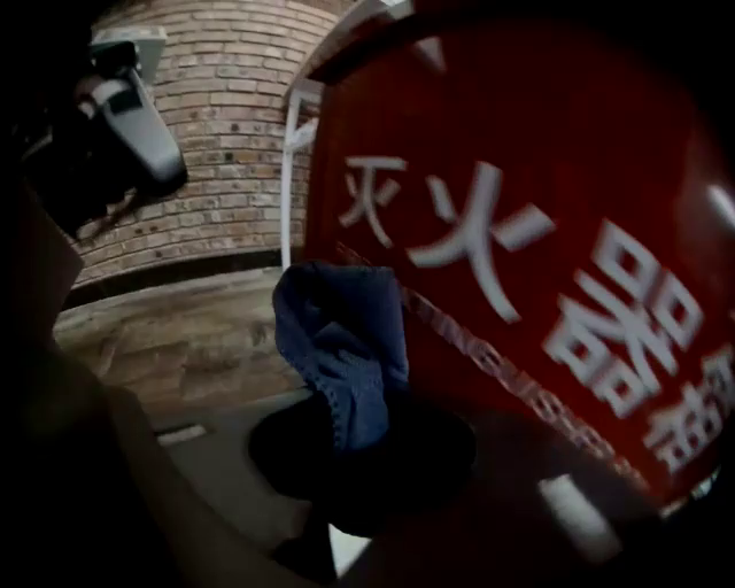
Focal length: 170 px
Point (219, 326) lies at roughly 45.3 cm from the camera.
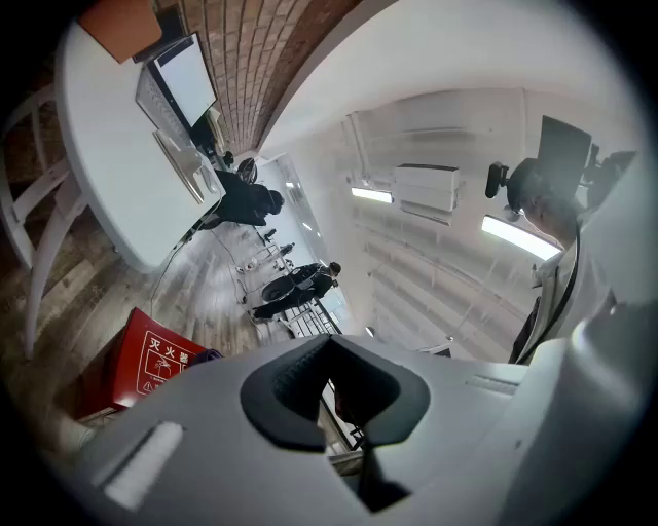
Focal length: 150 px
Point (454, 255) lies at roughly 240.5 cm from the camera.
